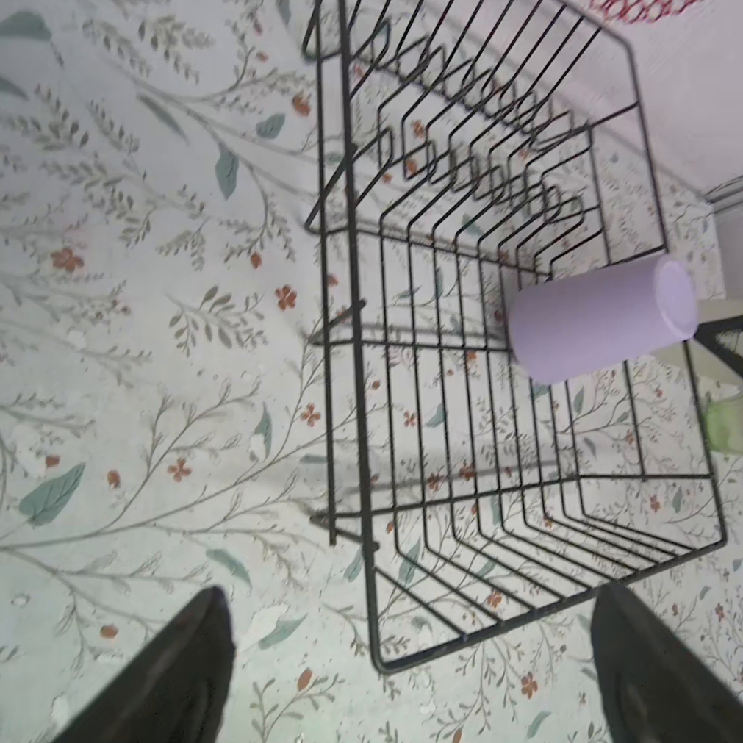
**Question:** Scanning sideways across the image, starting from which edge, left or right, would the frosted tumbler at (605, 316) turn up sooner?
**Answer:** right

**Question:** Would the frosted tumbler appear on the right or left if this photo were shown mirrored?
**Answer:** left

